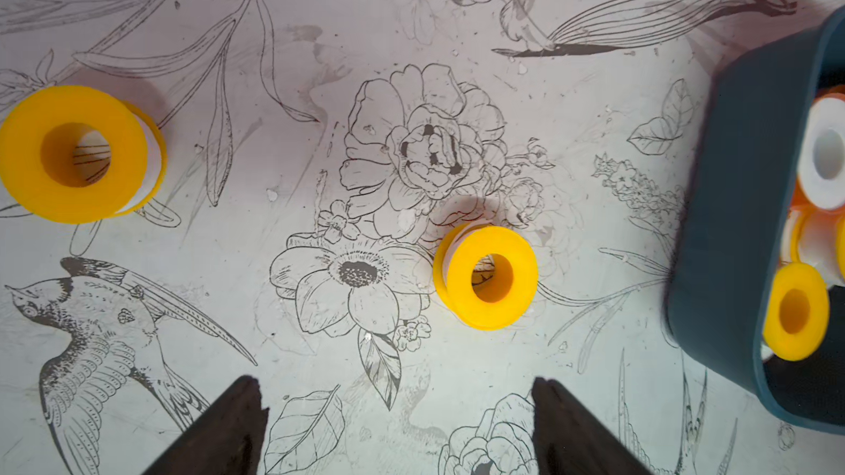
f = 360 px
If the gripper shifted slightly left, as seen from its camera, would its distance to the yellow-spooled roll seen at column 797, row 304 become larger or smaller?
[a] larger [b] smaller
[a] larger
Suppose a robot drags the teal storage box seen at column 754, row 128 a little to the right. Relative to the image, is that toward the centre or away from the centre?
[a] toward the centre [b] away from the centre
[b] away from the centre
